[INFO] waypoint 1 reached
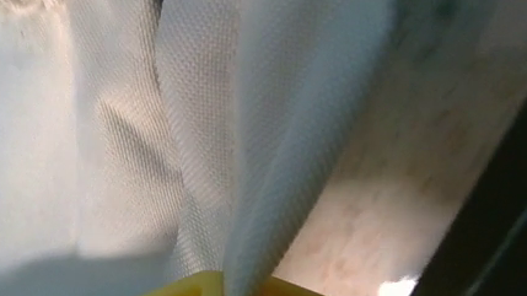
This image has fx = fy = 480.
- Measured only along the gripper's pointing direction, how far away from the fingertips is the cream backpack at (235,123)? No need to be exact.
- 2 centimetres
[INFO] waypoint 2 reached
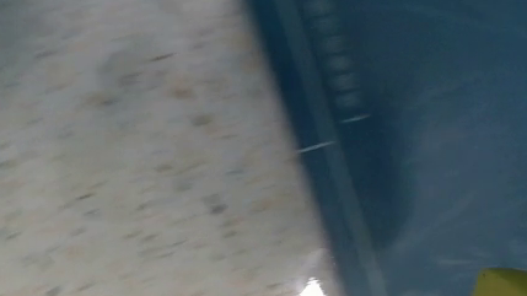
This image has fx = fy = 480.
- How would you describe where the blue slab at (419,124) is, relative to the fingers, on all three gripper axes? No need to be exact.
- Right: 5 centimetres, up: 1 centimetre and forward: 5 centimetres
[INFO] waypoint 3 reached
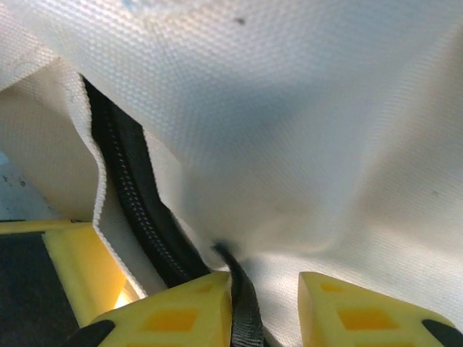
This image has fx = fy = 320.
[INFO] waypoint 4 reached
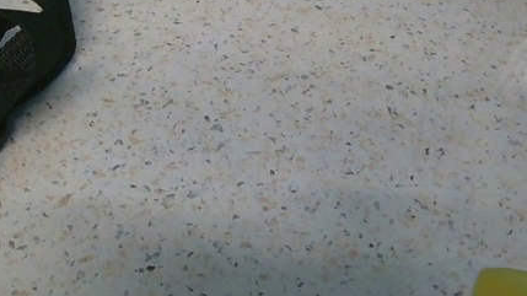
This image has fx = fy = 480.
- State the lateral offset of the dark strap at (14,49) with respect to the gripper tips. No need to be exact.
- Left: 9 centimetres
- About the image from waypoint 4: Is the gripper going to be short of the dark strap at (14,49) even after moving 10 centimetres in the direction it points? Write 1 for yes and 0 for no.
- 1
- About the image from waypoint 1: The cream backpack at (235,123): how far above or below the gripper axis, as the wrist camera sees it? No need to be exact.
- Up: 3 centimetres
